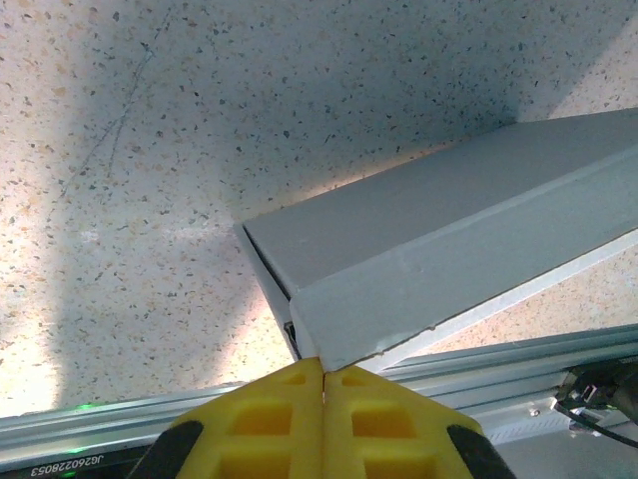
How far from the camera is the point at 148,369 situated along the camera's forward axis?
0.878 feet

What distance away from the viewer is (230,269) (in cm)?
25.0

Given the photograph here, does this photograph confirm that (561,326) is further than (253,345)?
Yes

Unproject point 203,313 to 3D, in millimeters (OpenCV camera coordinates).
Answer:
(-78, 49, 260)

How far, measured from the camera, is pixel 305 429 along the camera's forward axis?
0.061 meters

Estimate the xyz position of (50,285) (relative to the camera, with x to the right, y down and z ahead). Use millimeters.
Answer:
(-153, 26, 219)

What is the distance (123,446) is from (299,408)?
0.303 meters

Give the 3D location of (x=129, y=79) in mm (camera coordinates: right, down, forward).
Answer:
(-91, -76, 184)

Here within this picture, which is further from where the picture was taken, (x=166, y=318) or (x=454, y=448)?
(x=166, y=318)

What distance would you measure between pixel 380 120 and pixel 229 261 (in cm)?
12.8

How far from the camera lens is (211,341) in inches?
10.74

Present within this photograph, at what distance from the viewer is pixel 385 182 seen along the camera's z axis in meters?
0.205

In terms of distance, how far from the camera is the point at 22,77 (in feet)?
0.560

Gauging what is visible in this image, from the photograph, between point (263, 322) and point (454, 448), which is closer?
point (454, 448)

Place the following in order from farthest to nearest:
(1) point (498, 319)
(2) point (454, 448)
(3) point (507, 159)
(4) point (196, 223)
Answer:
(1) point (498, 319)
(4) point (196, 223)
(3) point (507, 159)
(2) point (454, 448)

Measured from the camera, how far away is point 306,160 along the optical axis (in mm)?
231

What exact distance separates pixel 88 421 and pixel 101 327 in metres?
0.088

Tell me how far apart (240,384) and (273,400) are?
250 mm

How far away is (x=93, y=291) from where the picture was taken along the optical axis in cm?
22.9

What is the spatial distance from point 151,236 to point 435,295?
0.179 metres

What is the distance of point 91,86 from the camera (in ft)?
0.591

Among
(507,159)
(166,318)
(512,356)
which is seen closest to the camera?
(507,159)

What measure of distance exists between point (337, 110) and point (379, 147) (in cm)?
3.7
